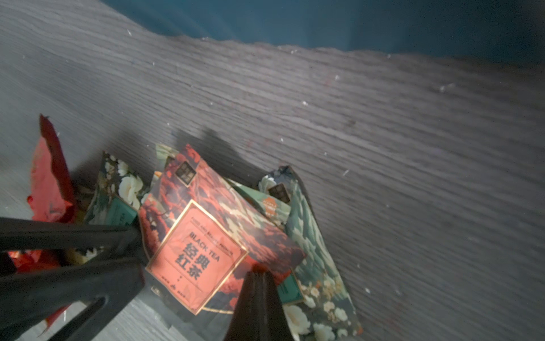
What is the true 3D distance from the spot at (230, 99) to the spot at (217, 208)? ~5.4 cm.
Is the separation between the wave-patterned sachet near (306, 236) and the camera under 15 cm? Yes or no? Yes.
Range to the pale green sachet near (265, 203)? ~9.2 cm.
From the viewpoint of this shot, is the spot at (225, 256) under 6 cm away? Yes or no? No.
